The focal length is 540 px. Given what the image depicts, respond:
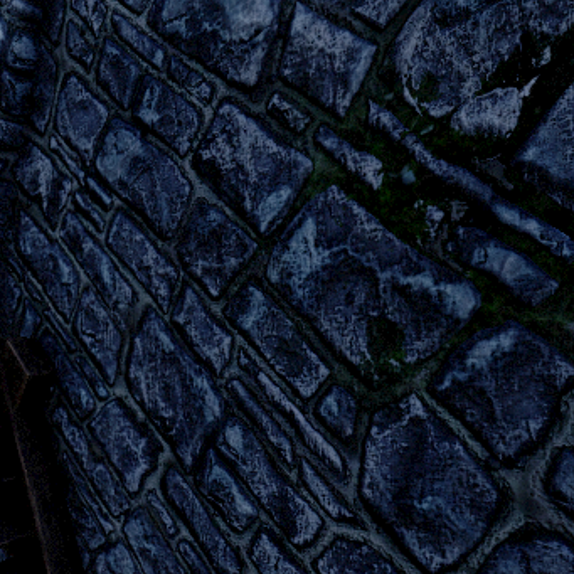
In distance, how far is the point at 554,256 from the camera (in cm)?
178

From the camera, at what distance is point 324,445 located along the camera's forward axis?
229 cm

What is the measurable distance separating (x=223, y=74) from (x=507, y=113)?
1.34 metres

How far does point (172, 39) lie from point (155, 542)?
2.78 metres

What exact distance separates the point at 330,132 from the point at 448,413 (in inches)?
47.0

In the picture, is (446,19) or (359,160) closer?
(446,19)

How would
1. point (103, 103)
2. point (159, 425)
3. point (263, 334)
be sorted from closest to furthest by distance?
1. point (263, 334)
2. point (159, 425)
3. point (103, 103)

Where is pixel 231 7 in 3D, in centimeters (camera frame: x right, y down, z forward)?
(-26, -122, 263)

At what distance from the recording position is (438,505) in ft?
6.45

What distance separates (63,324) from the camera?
363cm

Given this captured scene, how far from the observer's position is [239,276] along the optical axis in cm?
260

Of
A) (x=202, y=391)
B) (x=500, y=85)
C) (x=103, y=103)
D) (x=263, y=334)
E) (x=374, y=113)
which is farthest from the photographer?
(x=103, y=103)

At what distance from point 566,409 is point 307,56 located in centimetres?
167

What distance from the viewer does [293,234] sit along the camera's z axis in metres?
2.40

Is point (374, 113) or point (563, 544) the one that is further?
point (374, 113)

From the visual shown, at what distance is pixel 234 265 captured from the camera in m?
2.62

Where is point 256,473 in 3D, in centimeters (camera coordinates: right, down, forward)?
(-15, 93, 253)

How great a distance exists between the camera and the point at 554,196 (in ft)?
5.86

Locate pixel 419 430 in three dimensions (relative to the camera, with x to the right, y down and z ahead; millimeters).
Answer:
(499, 554, 2022)

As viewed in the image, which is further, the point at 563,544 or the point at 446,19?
the point at 446,19

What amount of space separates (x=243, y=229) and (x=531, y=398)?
1429 millimetres

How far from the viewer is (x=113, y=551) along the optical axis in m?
3.31

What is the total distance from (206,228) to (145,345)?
2.69 feet
